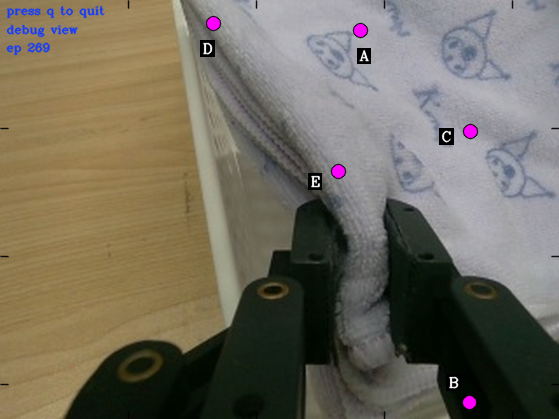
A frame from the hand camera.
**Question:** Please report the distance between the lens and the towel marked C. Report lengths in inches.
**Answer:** about 5.1 inches

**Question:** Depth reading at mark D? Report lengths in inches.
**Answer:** about 3.8 inches

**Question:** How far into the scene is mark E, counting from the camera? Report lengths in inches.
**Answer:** about 3.6 inches

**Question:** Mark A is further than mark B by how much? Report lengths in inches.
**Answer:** about 2.9 inches

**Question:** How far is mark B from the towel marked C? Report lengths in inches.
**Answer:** about 3.9 inches

